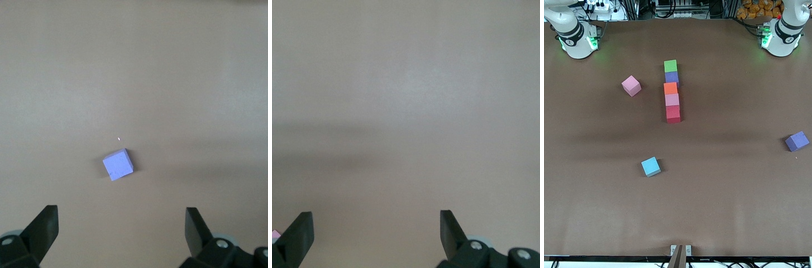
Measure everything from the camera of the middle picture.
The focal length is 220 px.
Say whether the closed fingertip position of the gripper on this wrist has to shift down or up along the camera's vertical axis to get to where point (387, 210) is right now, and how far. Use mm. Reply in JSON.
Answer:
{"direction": "down", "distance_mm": 163}

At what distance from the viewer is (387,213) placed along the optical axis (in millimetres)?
626

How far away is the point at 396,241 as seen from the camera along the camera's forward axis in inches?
25.22

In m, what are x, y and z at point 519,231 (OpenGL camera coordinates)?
(0.345, -0.295, -0.675)

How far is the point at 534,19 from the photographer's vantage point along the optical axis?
1.956 ft

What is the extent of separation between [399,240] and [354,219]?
147 mm

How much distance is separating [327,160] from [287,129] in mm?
138

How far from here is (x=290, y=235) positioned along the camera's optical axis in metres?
0.112

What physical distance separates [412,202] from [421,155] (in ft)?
0.464

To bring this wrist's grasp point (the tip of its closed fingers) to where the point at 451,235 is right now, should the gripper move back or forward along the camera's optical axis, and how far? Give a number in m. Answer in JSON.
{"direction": "back", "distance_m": 0.037}

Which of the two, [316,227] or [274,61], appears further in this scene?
[316,227]

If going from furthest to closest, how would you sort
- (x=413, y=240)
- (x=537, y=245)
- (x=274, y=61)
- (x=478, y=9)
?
(x=537, y=245), (x=413, y=240), (x=478, y=9), (x=274, y=61)

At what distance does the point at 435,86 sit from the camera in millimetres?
593

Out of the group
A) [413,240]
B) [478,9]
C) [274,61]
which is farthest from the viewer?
[413,240]

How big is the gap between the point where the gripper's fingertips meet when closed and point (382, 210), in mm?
490

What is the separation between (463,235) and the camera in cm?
11.8

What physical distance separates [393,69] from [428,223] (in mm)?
454

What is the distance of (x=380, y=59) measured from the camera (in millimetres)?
569

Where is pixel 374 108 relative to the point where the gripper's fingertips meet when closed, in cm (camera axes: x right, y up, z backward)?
(-6.4, 12.9, -42.1)

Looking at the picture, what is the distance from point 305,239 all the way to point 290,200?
543 mm

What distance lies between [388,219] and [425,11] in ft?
1.910

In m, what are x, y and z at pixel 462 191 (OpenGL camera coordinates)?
(0.163, -0.169, -0.641)

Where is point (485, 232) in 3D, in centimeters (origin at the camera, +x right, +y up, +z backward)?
(24.2, -29.9, -66.6)

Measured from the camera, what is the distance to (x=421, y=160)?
61.6cm

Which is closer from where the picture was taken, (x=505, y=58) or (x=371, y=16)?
(x=371, y=16)

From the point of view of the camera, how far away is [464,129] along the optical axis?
617 mm

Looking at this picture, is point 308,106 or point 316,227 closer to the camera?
point 308,106
